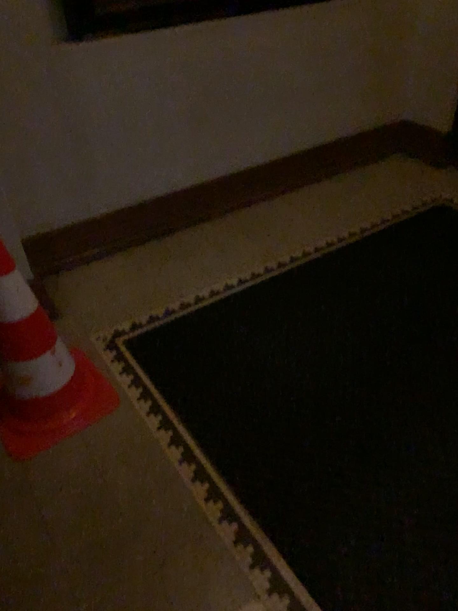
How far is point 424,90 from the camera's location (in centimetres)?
316

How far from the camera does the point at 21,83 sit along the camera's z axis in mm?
2021

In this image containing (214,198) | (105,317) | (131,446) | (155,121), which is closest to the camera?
(131,446)

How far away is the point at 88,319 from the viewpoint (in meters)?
2.20

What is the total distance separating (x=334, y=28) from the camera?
273 centimetres

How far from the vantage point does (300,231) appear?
2738mm

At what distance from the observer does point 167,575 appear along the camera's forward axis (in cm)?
135

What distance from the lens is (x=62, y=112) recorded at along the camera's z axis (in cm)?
216

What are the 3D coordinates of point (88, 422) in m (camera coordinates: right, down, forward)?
(-0.49, 0.43, 1.77)

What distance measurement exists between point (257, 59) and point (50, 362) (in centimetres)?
184

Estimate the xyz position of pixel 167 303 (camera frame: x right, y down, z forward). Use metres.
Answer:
(-0.28, 0.02, 2.29)

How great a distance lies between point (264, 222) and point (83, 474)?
67.0 inches

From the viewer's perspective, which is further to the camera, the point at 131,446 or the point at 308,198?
the point at 308,198

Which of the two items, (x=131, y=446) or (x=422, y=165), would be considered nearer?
(x=131, y=446)

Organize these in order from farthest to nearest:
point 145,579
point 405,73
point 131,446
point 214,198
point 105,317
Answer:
point 405,73 → point 214,198 → point 105,317 → point 131,446 → point 145,579

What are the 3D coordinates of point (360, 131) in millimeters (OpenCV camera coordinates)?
(849, -1077, 3242)

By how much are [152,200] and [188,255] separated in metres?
0.35

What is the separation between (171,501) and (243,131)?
1.97 metres

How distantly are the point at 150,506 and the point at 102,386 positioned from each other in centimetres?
53

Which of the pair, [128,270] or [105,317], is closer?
[105,317]

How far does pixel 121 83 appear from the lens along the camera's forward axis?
224 cm

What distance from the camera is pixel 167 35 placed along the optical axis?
7.35ft

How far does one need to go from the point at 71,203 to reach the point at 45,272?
0.36 meters
